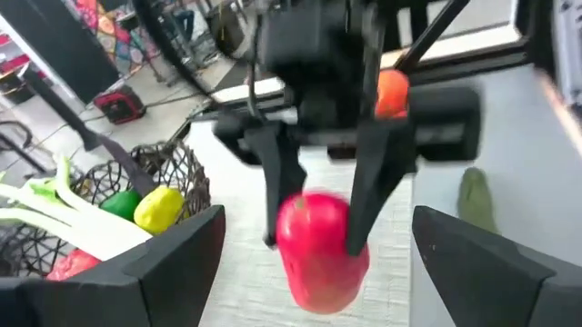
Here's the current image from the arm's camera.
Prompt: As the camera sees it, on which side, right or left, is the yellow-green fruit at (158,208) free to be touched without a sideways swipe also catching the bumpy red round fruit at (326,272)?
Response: left

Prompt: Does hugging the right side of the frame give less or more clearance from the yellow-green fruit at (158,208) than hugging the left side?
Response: more

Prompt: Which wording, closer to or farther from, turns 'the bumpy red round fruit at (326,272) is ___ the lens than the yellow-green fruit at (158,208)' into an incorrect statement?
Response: farther from

